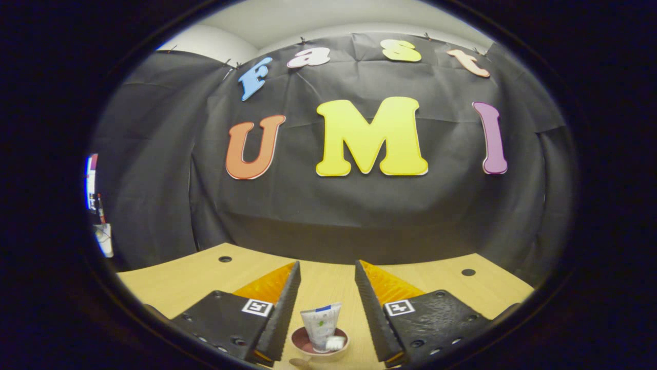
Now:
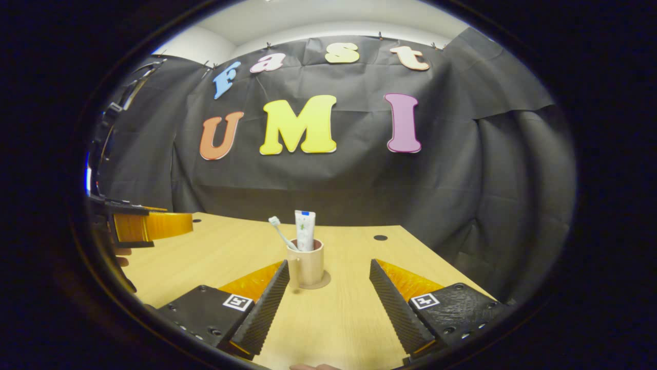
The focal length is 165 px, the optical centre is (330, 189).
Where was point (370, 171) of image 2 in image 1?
[465, 199]
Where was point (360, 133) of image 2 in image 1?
[453, 150]
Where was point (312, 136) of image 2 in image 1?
[394, 152]
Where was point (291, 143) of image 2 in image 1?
[365, 160]
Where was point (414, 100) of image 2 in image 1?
[496, 111]
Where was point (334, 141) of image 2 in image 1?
[424, 159]
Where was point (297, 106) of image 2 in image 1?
[367, 109]
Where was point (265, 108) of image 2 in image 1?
[319, 110]
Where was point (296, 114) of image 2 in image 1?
[368, 120]
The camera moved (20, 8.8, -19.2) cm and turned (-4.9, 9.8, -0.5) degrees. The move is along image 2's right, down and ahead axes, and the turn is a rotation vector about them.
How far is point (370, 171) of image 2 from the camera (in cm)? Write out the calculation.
In image 1: (465, 199)
Lens distortion: too large to triangulate
Estimated depth ≈ 66.8 cm
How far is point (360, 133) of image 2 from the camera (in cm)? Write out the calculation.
In image 1: (453, 150)
Lens distortion: too large to triangulate
Estimated depth ≈ 65.1 cm
